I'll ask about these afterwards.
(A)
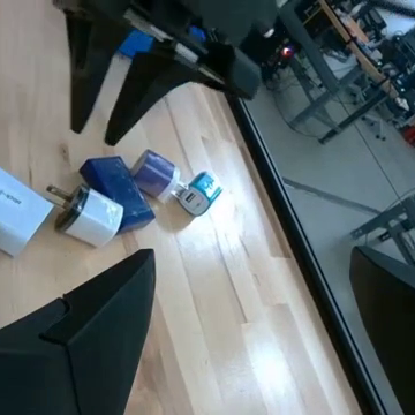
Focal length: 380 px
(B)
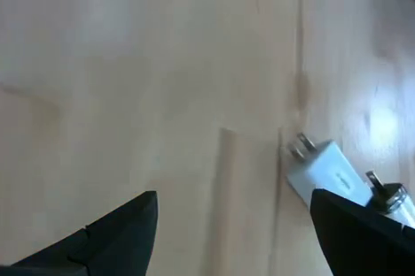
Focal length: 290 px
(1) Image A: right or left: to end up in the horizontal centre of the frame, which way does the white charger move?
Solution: right
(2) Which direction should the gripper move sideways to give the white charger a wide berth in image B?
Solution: left
